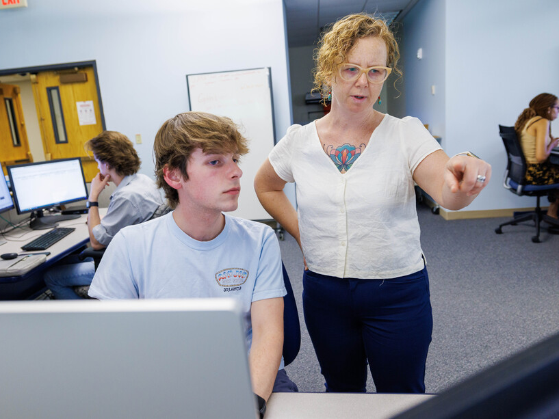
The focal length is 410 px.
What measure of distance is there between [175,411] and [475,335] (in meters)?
2.20

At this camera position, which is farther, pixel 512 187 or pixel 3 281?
pixel 512 187

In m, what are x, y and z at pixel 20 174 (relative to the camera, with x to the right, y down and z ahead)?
(-1.57, -0.21, 2.44)

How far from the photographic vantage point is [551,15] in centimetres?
406

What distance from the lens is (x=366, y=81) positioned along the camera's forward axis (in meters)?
1.07

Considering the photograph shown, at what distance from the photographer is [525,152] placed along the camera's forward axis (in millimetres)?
3657

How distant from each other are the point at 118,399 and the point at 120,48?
470 centimetres

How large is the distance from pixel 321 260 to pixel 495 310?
5.87 ft

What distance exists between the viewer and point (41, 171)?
257cm

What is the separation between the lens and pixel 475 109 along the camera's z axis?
14.1 ft

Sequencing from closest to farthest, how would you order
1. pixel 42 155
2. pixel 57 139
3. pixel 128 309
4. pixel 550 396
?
1. pixel 550 396
2. pixel 128 309
3. pixel 57 139
4. pixel 42 155

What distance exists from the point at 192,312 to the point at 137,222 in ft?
6.19

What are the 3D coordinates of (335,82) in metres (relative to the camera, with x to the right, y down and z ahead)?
(0.15, -0.35, 1.12)

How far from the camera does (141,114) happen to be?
453 cm

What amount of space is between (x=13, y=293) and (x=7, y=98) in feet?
14.1

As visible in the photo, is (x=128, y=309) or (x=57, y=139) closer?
(x=128, y=309)

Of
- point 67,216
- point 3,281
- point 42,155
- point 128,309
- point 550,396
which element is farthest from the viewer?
point 42,155

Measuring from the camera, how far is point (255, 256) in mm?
1041

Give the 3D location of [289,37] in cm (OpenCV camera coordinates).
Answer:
(16, -290, 689)

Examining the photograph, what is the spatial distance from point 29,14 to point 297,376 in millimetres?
4660

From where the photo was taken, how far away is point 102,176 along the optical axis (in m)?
2.33

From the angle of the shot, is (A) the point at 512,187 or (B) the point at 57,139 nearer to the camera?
(A) the point at 512,187

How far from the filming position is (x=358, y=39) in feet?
3.51
